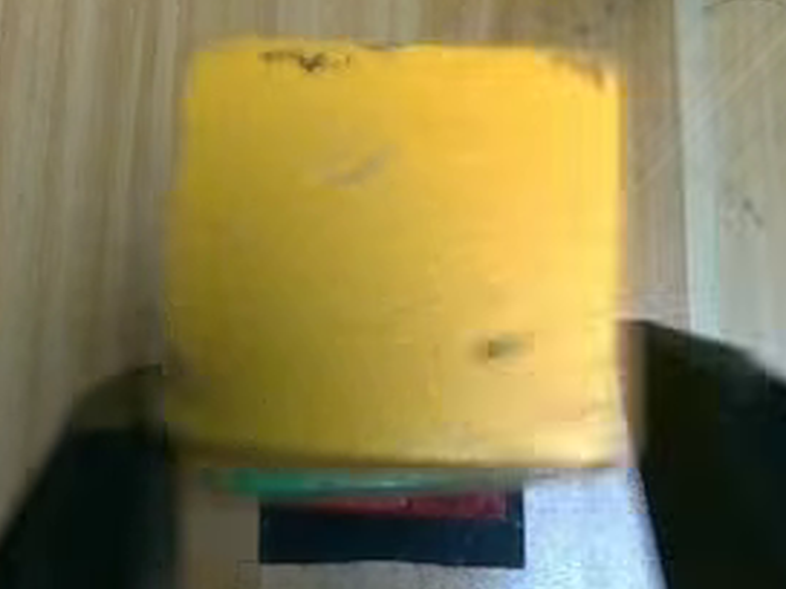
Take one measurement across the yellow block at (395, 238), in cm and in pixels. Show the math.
Actual size ≈ 3.8 cm
Opposite edges: (392, 463), (399, 50)
Size in pixels = √((399 − 392)² + (463 − 50)²) = 413 px
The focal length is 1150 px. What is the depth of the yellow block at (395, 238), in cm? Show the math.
Distance = focal length × actual size ÷ size in pixels = 1150 × 3.8 ÷ 413 = 10.6 cm
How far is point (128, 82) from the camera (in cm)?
24.0
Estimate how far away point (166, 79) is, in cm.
23.9
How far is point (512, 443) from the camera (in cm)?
9.8
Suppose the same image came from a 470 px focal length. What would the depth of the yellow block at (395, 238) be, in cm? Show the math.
Distance = focal length × actual size ÷ size in pixels = 470 × 3.8 ÷ 413 = 4.3 cm
